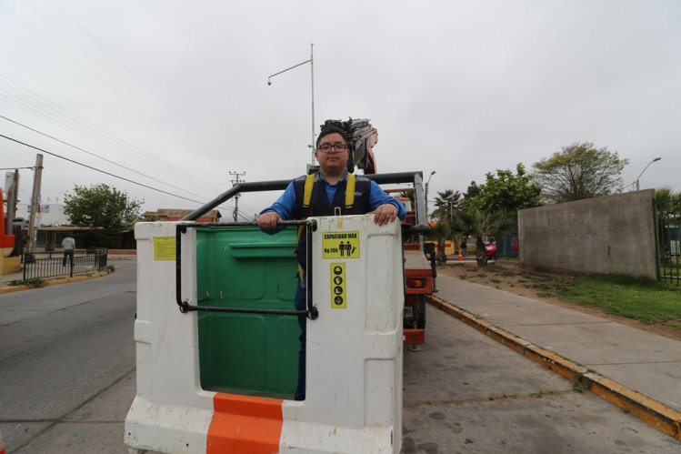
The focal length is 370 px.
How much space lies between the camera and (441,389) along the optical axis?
3.69 m

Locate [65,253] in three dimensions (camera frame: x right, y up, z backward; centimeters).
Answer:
(-1281, -123, -1709)

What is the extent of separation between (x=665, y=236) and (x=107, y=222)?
4403cm

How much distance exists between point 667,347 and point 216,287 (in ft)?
17.6

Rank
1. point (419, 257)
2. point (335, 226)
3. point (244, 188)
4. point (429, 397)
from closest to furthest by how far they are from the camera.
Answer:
point (335, 226) → point (244, 188) → point (429, 397) → point (419, 257)

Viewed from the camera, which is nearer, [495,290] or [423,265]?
[423,265]

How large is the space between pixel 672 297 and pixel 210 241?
8.96m

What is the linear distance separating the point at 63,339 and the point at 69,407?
2.84 metres

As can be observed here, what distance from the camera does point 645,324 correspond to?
5.57 meters

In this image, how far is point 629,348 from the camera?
4.48 metres

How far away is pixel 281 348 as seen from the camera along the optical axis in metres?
2.21

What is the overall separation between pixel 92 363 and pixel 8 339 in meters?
2.27

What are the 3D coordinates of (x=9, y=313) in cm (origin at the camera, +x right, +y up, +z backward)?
(-699, -183, -775)

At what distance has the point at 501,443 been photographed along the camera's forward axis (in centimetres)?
267

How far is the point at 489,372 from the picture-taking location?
163 inches

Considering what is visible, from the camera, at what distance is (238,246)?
2137 millimetres

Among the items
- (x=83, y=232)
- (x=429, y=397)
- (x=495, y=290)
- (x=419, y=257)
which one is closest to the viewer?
(x=429, y=397)

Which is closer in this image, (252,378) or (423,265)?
(252,378)

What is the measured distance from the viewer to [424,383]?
3.87 metres

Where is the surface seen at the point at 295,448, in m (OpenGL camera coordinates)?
(-0.20, -0.98, -1.63)

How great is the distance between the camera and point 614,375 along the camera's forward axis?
3.64 meters

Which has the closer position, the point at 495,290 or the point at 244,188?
the point at 244,188

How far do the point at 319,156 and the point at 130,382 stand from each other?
11.1 ft
